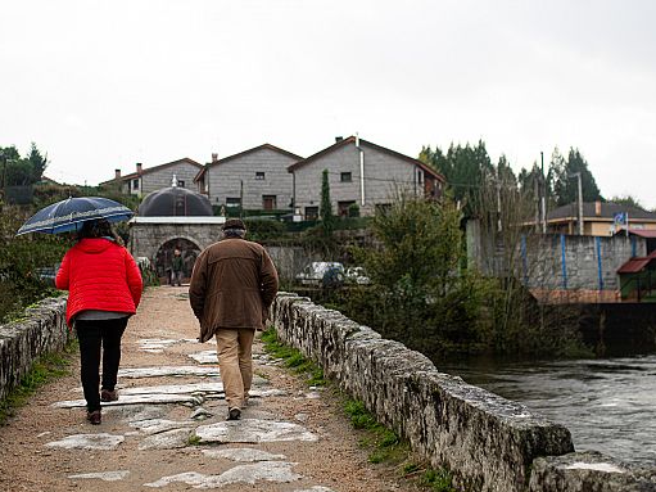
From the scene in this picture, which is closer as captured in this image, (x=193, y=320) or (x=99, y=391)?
(x=99, y=391)

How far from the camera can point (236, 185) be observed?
57.2m

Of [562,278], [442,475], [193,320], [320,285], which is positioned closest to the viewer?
[442,475]

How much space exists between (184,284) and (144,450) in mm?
30954

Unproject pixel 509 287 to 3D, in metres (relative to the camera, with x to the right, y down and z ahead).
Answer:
(6.43, 1.46, 30.07)

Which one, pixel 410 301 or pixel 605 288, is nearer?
pixel 410 301

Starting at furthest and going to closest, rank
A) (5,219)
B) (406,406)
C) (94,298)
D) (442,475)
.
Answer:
1. (5,219)
2. (94,298)
3. (406,406)
4. (442,475)

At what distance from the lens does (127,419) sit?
712 centimetres

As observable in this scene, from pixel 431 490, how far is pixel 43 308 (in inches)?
341

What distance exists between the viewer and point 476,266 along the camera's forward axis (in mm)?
31714

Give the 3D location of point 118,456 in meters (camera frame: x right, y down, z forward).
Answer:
(-1.45, 1.45, 5.85)

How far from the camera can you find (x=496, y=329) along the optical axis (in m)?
29.3

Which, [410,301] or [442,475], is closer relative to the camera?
[442,475]

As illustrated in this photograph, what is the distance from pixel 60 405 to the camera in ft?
25.7

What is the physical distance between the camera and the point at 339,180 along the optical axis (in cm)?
5347

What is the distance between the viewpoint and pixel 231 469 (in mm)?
5421

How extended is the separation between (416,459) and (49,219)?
4.04 meters

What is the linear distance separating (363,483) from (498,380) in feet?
60.2

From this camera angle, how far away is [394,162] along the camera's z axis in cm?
5309

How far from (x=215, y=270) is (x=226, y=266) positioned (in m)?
0.12

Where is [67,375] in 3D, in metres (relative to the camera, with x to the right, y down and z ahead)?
(-3.04, 1.51, 9.88)

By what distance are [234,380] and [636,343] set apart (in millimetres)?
28945

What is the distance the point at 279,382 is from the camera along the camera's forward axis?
923 cm
